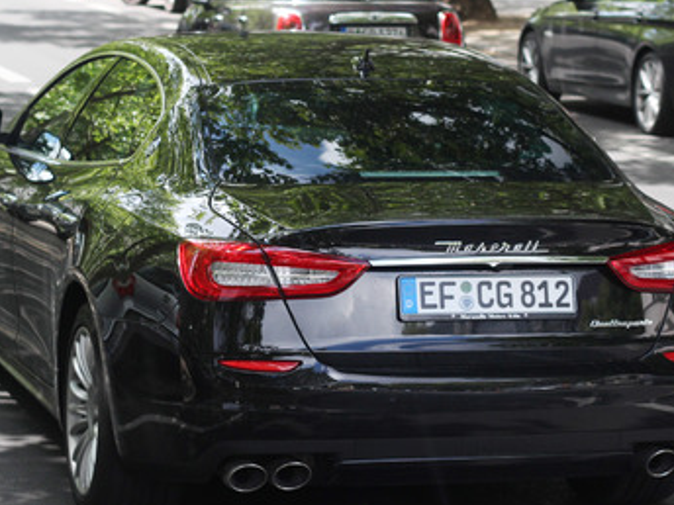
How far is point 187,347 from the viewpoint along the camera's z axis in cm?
625

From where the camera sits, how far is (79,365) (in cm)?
706

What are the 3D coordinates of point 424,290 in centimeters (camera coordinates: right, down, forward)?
(23, 10, 620)

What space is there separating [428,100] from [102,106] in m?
1.15

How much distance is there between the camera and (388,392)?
242 inches

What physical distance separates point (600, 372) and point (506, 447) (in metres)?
0.32

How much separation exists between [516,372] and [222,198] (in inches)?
37.8

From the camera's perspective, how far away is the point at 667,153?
1775 cm

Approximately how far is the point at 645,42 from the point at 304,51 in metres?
11.7

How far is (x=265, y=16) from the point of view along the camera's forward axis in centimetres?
1986

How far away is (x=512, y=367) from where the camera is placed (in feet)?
20.4

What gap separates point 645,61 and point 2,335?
11698 mm

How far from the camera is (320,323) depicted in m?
6.18

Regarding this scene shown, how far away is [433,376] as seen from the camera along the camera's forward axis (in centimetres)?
619

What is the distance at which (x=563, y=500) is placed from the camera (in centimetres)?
735

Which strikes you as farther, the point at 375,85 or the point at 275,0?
the point at 275,0

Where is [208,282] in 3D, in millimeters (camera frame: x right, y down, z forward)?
(-337, 80, 6227)

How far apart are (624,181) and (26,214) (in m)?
2.00

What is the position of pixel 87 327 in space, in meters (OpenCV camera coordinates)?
(-0.73, 0.22, 6.91)

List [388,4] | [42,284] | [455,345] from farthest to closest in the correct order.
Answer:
[388,4]
[42,284]
[455,345]

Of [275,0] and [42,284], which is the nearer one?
[42,284]

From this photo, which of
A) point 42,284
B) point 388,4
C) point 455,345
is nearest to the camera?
point 455,345

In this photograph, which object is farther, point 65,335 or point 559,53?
point 559,53
